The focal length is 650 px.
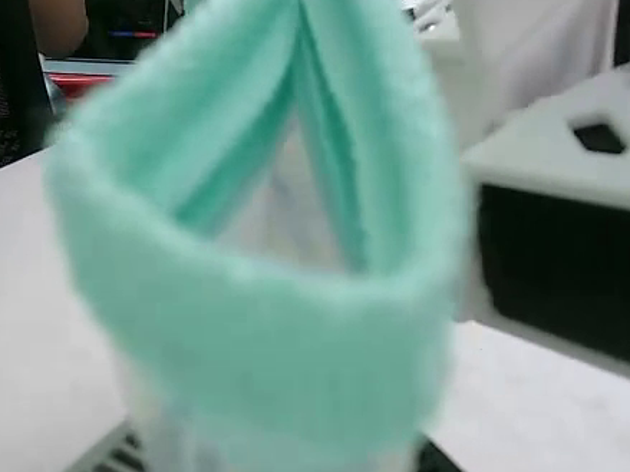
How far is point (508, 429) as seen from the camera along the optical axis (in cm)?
25.5

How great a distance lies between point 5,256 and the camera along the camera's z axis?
338 millimetres

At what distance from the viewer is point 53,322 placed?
301 millimetres

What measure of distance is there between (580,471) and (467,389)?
1.95 inches

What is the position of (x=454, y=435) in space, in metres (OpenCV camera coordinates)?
(0.054, 0.078, 0.255)

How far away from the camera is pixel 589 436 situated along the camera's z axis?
0.255 m

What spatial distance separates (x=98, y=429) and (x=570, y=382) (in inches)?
7.54

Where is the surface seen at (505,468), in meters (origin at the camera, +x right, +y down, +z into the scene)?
(0.071, 0.087, 0.245)

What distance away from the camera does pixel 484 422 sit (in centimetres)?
25.7

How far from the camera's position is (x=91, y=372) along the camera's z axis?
0.911ft

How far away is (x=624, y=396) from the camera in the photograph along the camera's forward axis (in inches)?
10.39

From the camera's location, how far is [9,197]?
0.376m

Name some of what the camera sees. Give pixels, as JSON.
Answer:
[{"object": "pouch", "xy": [270, 220]}]
